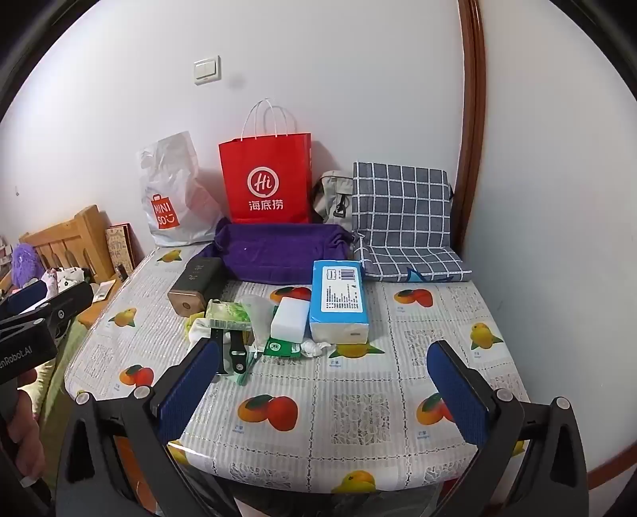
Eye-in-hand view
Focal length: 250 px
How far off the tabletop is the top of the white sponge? roughly 1.8 in
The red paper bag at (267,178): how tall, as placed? roughly 10.4 in
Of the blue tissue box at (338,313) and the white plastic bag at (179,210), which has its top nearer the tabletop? the blue tissue box
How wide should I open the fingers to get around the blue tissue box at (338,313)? roughly 3.4 in
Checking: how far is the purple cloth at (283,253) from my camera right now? roughly 23.7 in
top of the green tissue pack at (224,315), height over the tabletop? roughly 2.6 in
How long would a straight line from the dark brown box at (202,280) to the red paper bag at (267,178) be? roughly 12.5 in
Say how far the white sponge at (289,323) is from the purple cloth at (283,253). roughly 10.6 in
